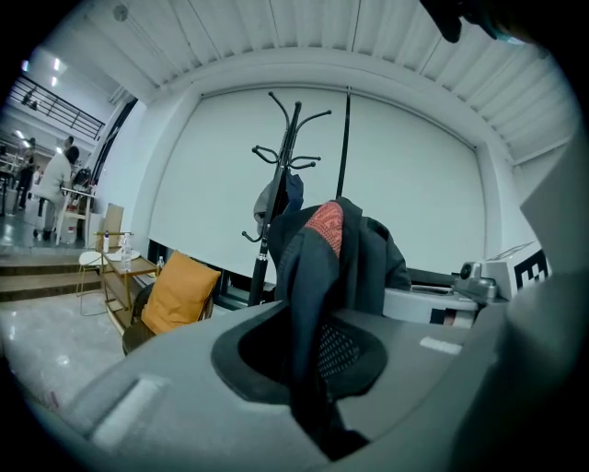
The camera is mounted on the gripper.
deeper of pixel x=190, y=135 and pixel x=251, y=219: pixel x=190, y=135
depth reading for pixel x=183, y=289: 0.61 m
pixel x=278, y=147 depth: 0.98 m
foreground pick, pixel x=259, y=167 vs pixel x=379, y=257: pixel x=379, y=257
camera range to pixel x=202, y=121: 1.10 m
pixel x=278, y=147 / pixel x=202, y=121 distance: 1.06 m
